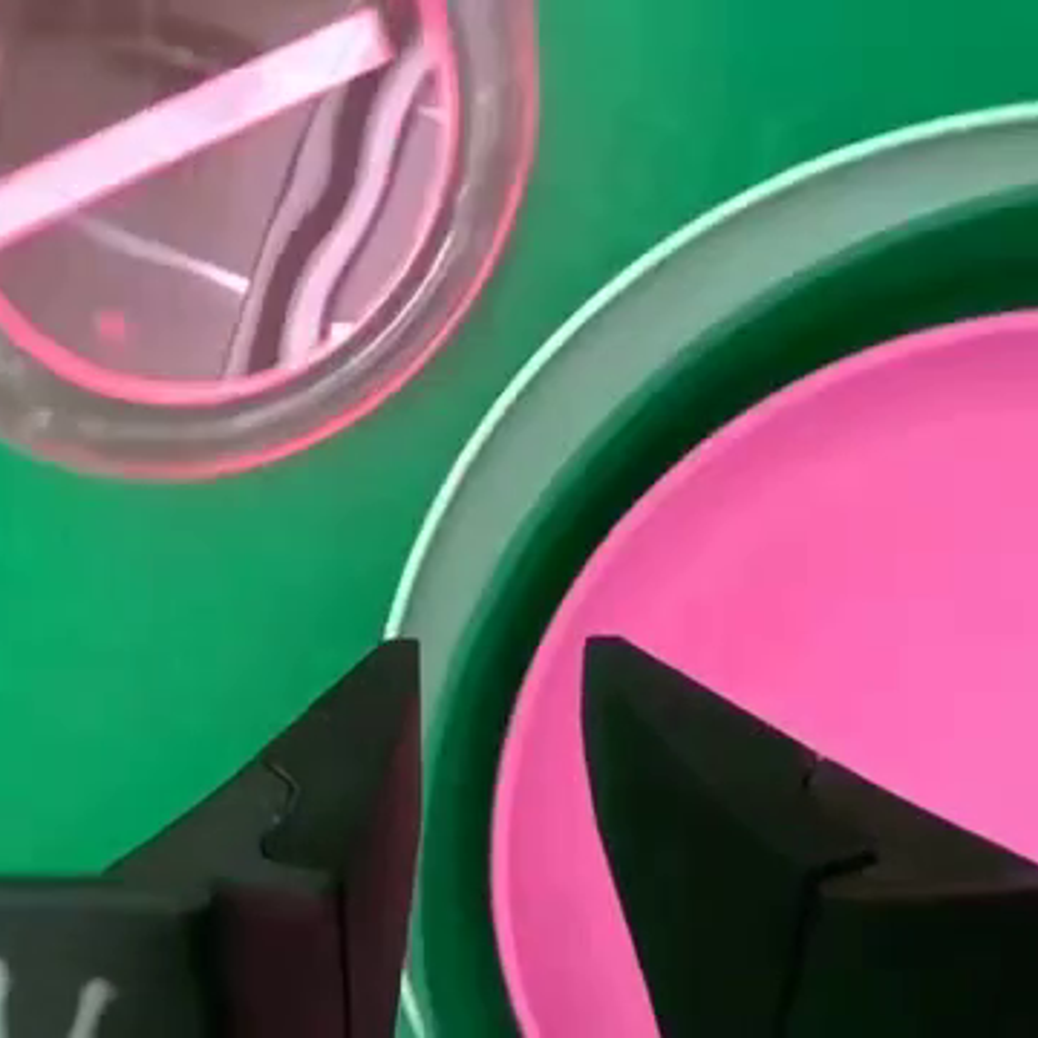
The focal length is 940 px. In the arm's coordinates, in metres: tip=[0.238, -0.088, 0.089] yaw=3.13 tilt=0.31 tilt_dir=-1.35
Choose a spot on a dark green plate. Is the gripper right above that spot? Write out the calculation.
Dark green plate: at (471, 650)
Going straight down, the gripper lands at: (489, 599)
Error right in the picture ≈ -0.004 m
Error up in the picture ≈ -0.011 m
Picture right, in the arm's axes = (cos(yaw), sin(yaw)) = (cos(3.13), sin(3.13)) = (-1.000, 0.012)
Picture up, in the arm's axes = (-sin(yaw), cos(yaw)) = (-0.012, -1.000)
Move = error right · picture right + error up · picture up = -0.004 · (-1.000, 0.012) + (-0.011) · (-0.012, -1.000) = (0.004, 0.011) m
New position = tip + move = (0.238, -0.088) + (0.004, 0.011) = (0.242, -0.077) m
Length of the move = √(0.004² + 0.011²) = 0.012 m
Lined up (within 0.02 m)? 0.012 < 0.02, so yes
